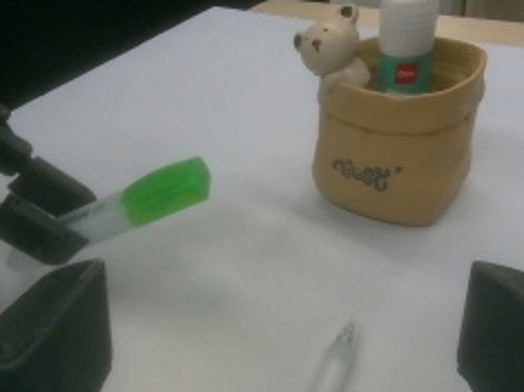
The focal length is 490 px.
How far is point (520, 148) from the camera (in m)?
0.293
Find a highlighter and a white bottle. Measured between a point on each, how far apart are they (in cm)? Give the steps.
Highlighter: pixel (141, 206), depth ≈ 22.7 cm
White bottle: pixel (406, 38), depth ≈ 22.2 cm
Difference across the image ≈ 14.5 cm
Depth difference = 22.7 − 22.2 = 0.5 cm
Total distance = √(difference across the image² + depth difference²) = √(14.5² + 0.5²) = 14.5 cm
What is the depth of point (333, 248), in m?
0.262
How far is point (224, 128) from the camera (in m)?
0.380
